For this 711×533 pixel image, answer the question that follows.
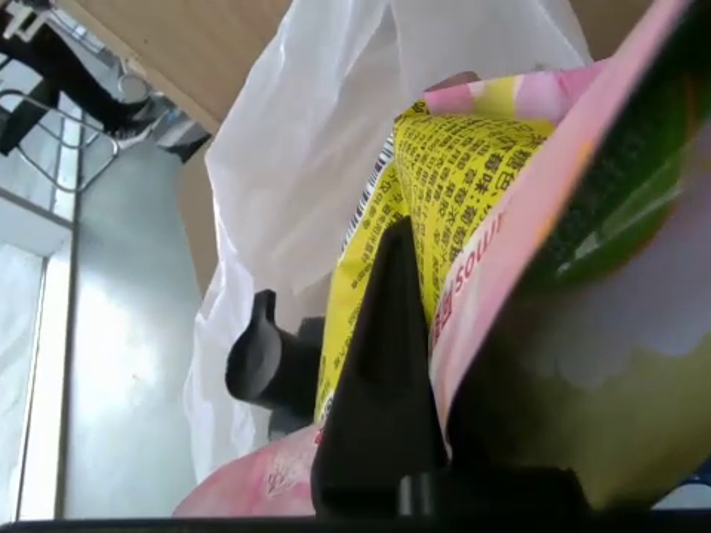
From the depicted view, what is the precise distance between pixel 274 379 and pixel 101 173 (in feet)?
10.409

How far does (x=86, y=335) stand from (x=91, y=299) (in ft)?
0.649

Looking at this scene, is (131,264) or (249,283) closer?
(249,283)

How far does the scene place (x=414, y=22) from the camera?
254 mm

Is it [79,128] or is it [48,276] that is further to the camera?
[79,128]

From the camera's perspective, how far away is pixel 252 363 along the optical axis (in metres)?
0.187

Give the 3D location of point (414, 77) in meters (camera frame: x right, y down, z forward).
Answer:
(0.035, -0.111, 0.281)

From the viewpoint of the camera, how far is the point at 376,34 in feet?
0.891

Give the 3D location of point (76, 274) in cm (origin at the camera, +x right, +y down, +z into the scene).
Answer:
(-138.5, 3.8, 251.8)

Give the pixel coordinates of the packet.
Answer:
(630, 222)

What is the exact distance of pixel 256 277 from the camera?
243 mm

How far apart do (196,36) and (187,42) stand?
13 millimetres

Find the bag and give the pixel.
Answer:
[319,148]

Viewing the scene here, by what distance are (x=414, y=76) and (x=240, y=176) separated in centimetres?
11.6

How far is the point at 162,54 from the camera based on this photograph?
57.4cm

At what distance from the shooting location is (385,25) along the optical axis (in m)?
0.265

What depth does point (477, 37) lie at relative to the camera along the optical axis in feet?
0.859

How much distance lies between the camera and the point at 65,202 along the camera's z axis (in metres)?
2.884

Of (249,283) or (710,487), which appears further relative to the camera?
(249,283)
